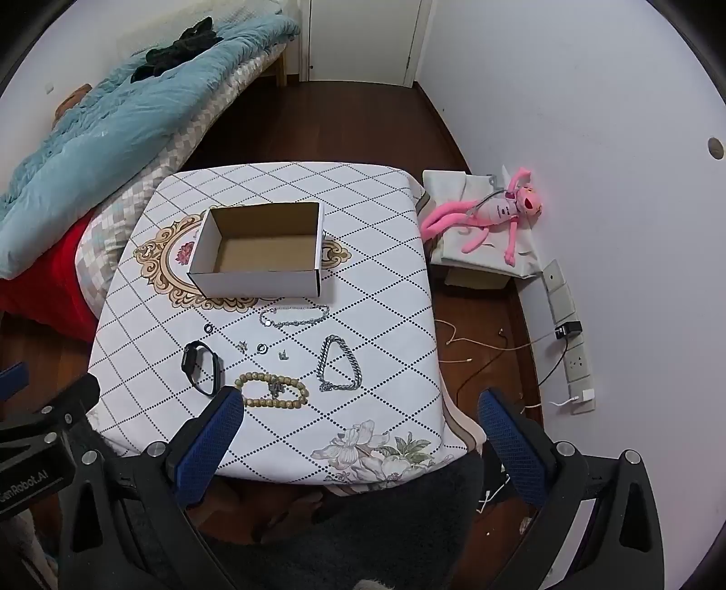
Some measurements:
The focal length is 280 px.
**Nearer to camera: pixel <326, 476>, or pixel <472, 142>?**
Going with pixel <326, 476>.

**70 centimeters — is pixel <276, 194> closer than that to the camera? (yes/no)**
Yes

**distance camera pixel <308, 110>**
I'd estimate 143.8 centimeters.

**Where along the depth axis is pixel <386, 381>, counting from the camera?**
Roughly 35.2 centimeters from the viewpoint.

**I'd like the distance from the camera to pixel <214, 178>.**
48.8 centimeters or so.

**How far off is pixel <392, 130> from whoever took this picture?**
Pixel <392, 130> sits about 139.9 centimeters away.

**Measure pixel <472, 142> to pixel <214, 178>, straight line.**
They're about 114.6 centimeters apart.

